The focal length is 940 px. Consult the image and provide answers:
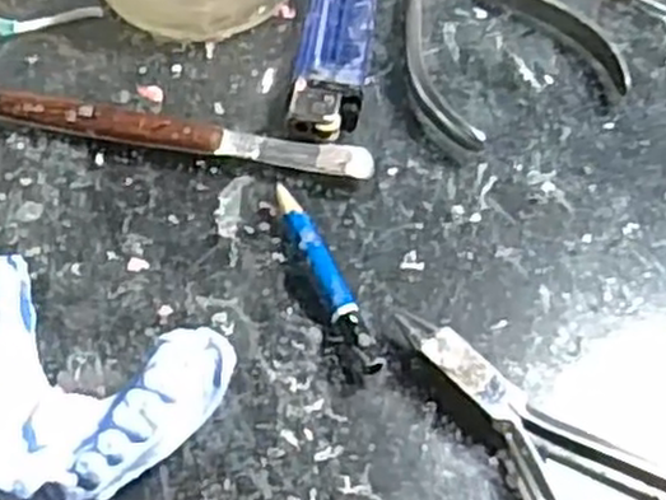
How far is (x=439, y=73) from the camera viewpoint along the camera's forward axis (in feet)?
1.075

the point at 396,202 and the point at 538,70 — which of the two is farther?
the point at 538,70

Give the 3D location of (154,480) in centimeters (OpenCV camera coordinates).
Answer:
(-4.6, 6.0, 24.9)

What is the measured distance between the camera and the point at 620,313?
284 millimetres

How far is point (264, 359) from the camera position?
267 millimetres

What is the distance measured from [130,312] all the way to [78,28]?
0.374ft

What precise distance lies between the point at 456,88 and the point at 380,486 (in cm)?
14.3

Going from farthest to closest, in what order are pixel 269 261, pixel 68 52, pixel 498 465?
pixel 68 52 > pixel 269 261 > pixel 498 465

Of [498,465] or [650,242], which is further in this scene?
[650,242]

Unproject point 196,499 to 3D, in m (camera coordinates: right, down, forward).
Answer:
(-0.035, 0.063, 0.245)

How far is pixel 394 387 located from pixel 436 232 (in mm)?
55

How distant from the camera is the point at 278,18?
1.096 ft

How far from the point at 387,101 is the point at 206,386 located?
0.416 feet

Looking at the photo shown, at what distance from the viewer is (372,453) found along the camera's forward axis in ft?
0.839

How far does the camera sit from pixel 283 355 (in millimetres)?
267

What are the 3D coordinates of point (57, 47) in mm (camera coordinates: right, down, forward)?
(-95, -70, 319)

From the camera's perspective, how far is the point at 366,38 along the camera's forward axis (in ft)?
1.039

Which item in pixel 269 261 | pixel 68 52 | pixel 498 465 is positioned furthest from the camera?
pixel 68 52

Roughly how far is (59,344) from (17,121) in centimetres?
7.9

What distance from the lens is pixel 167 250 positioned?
282 mm

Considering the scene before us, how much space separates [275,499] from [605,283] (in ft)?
0.391

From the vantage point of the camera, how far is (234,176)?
0.298 metres
